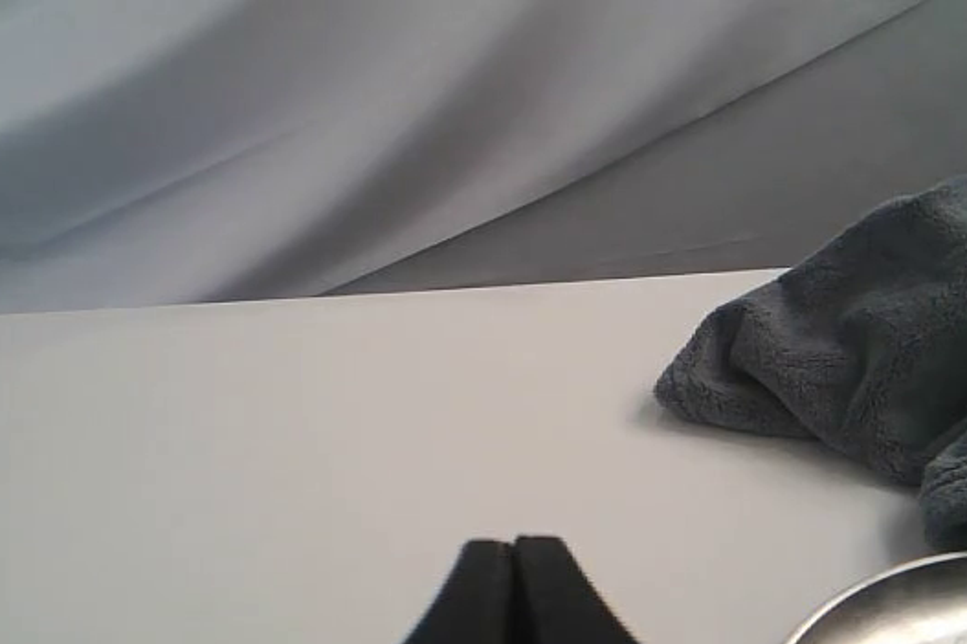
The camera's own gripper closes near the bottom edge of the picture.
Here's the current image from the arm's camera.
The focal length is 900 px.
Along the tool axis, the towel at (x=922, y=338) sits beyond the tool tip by 30.8 centimeters.
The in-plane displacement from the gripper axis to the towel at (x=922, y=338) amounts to 19.3 centimeters to the right and 5.1 centimeters down.
